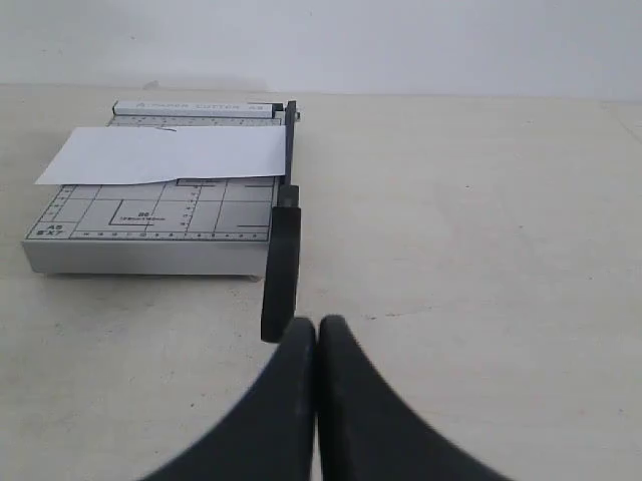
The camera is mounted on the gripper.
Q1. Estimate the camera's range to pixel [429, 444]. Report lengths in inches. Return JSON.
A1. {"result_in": 2.7}

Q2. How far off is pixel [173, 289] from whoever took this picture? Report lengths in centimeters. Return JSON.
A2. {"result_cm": 36.7}

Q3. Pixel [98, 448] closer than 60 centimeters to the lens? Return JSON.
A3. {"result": true}

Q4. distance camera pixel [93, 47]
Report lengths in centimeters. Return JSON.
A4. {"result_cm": 62.7}

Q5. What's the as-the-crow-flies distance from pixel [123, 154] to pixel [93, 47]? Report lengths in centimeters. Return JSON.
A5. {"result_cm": 26.5}

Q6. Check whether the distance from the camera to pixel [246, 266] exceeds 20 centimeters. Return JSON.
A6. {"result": true}

